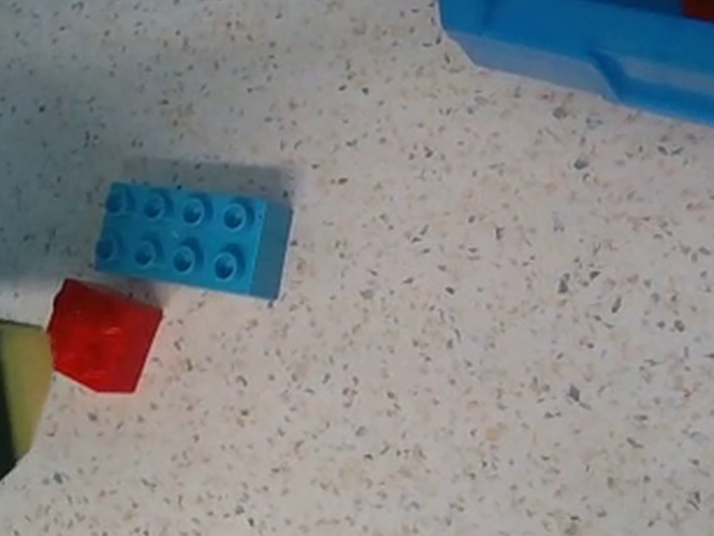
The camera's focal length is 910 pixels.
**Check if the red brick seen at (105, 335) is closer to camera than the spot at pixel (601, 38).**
no

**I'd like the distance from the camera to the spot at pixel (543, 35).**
22.3 centimetres

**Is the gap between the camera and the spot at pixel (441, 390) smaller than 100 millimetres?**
no

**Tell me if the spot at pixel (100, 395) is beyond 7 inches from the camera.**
yes

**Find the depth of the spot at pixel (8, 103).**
36.7 centimetres

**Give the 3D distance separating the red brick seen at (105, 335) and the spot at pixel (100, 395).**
3.3 centimetres

